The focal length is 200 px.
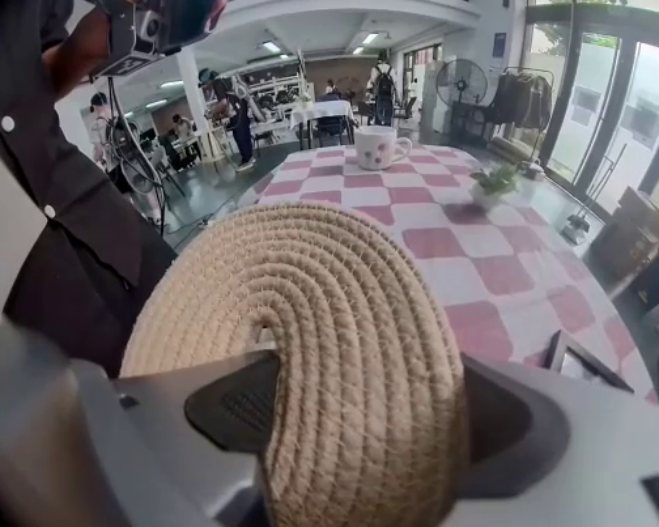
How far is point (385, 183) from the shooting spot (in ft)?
1.237

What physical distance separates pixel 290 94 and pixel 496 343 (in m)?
5.584

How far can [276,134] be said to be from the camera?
3.902 metres

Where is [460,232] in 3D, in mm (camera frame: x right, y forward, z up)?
(201, 257, 48)

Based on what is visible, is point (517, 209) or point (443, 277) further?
point (517, 209)

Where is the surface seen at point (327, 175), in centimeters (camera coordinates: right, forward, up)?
(-0.9, 43.6, 20.3)

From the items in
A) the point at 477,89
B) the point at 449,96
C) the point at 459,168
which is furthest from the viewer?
the point at 449,96

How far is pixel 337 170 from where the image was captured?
1.470 feet

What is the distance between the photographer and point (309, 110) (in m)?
1.810

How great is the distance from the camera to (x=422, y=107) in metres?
3.795

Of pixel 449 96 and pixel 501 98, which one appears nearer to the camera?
pixel 501 98

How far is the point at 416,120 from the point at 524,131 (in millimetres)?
3105

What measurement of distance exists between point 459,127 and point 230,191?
4400 millimetres

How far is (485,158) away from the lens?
7.389 ft

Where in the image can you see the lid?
[323, 347]

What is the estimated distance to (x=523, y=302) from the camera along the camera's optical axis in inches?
6.46

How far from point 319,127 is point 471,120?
292.7cm

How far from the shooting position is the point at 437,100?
3100mm
